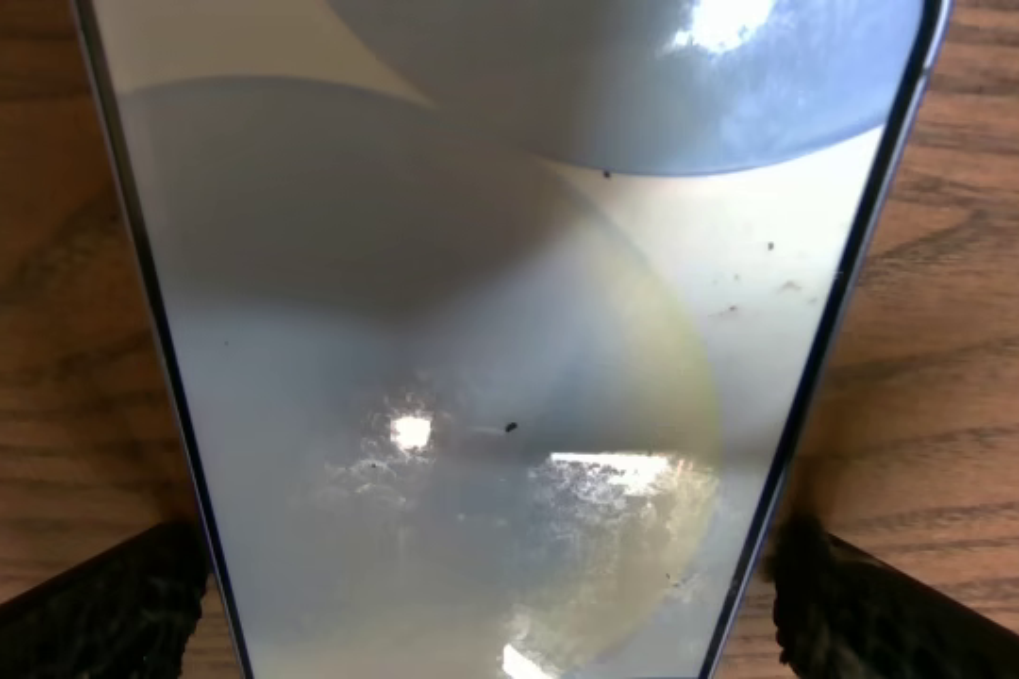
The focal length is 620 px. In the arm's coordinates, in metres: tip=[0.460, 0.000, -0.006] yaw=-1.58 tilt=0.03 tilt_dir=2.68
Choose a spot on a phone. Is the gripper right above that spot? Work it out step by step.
Phone: pixel (502, 210)
Where the gripper would land: (491, 557)
Gap right in the image ≈ 0.000 m
Gap up in the image ≈ 0.057 m
Image right, in the arm's axes = (cos(yaw), sin(yaw)) = (cos(-1.58), sin(-1.58)) = (-0.009, -1.000)
Image up, in the arm's axes = (-sin(yaw), cos(yaw)) = (1.000, -0.009)
Move = gap right × image right + gap up × image up = 0.000 × (-0.009, -1.000) + 0.057 × (1.000, -0.009) = (0.057, -0.001) m
Goal = tip + move = (0.460, 0.000) + (0.057, -0.001) = (0.517, -0.001) m
Distance to move = √(0.057² + (-0.001)²) = 0.057 m
Lined up (within 0.02 m)? 0.057 ≥ 0.02, so no
